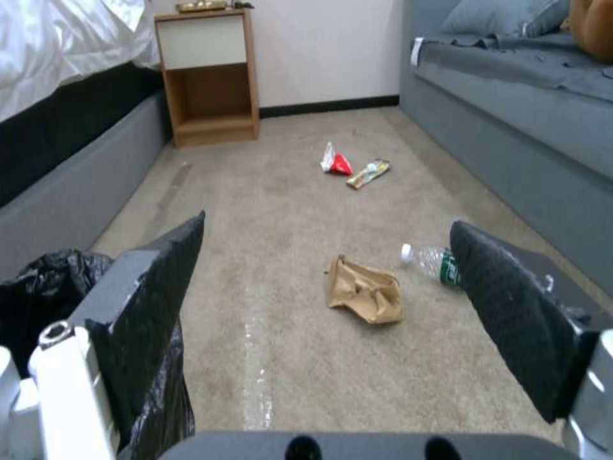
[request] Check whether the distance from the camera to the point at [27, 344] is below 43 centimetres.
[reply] yep
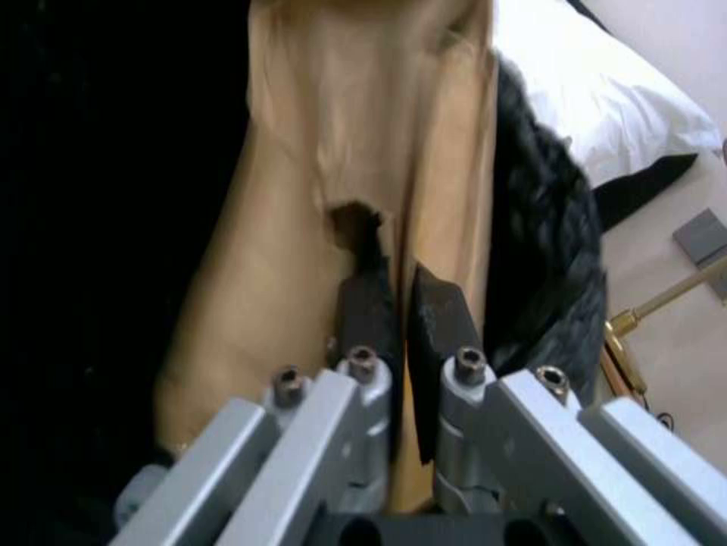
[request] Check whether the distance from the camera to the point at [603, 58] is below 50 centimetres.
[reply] nope
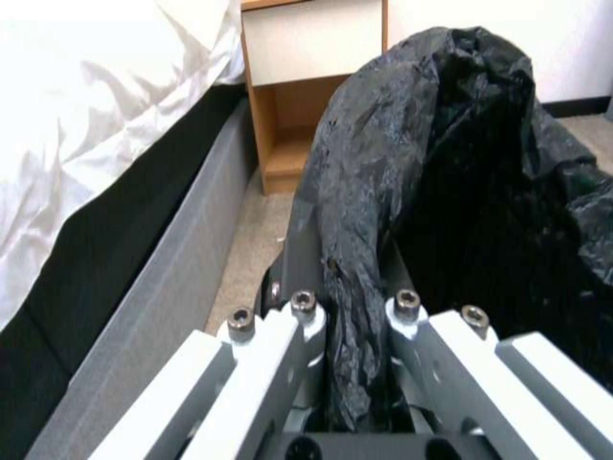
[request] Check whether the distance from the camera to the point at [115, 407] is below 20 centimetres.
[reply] nope
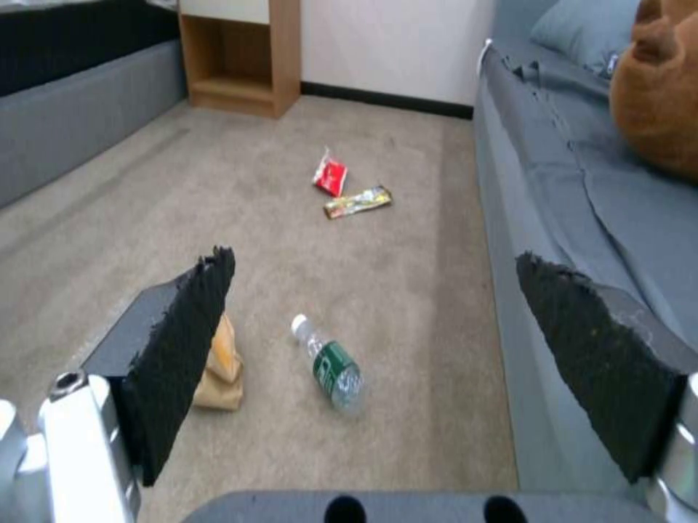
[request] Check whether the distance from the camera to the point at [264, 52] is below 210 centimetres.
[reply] yep
